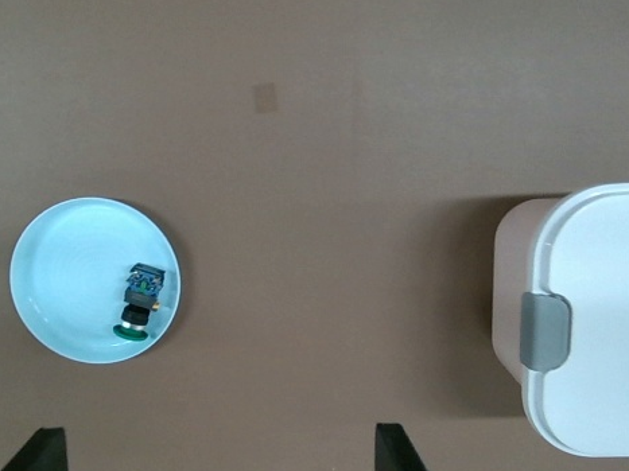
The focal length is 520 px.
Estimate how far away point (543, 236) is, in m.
0.419
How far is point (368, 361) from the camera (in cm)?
59.2
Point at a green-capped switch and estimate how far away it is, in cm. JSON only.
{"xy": [139, 299], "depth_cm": 55.2}
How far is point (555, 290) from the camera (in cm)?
41.8
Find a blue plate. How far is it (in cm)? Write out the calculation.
Location: (58, 267)
Opposite edges: (10, 281), (179, 281)
Size in the image = 179 - 10 = 169 px
True size ≈ 18.5 cm
Depth = focal length * true size / size in the image = 520 * 18.5 / 169 = 56.9 cm
